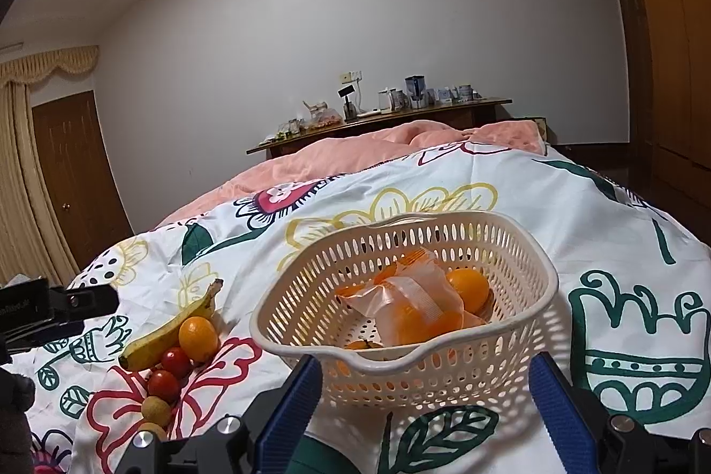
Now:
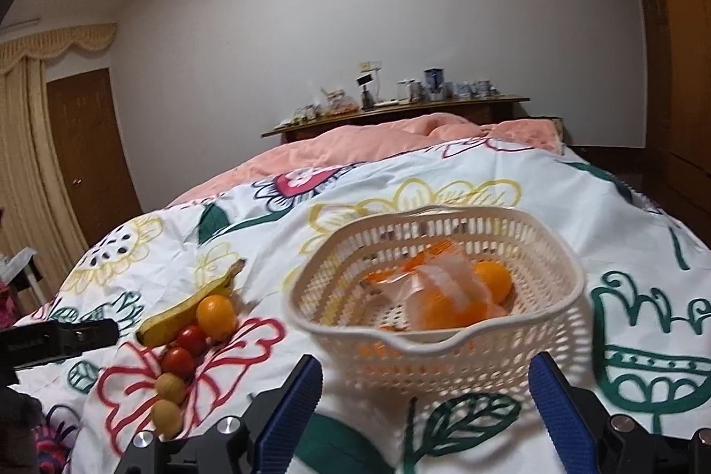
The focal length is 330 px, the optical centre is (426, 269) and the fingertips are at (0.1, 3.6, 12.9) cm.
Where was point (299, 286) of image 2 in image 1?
[266, 306]
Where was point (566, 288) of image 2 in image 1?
[539, 293]
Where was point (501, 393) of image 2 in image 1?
[479, 405]
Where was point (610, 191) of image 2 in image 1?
[589, 187]
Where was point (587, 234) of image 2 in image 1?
[565, 233]
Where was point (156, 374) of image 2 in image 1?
[142, 397]
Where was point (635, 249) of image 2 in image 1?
[617, 245]
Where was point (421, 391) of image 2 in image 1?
[395, 406]
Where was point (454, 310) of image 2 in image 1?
[426, 322]
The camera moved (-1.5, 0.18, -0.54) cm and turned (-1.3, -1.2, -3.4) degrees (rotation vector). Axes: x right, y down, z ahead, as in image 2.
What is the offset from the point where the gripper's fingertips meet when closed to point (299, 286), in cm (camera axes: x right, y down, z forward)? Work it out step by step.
Match in image 1: (266, 306)
Lens distortion: too large to triangulate
Depth ≈ 18.4 cm
Right of the camera ≈ -7.5 cm
Down from the camera ≈ 1.0 cm
From the fingertips = (right, down, depth) - fingertips = (-7.5, 1.0, 18.4) - (0.1, 3.6, 12.9) = (-7.6, -2.6, 5.5) cm
Between the fingers? no
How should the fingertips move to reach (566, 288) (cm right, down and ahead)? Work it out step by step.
Match in image 1: (539, 293)
Lens distortion: too large to triangulate
Depth ≈ 17.4 cm
Right of the camera ≈ 7.9 cm
Down from the camera ≈ 1.1 cm
From the fingertips = (right, down, depth) - fingertips = (7.9, 1.1, 17.4) - (0.1, 3.6, 12.9) = (7.8, -2.5, 4.5) cm
Between the fingers? no
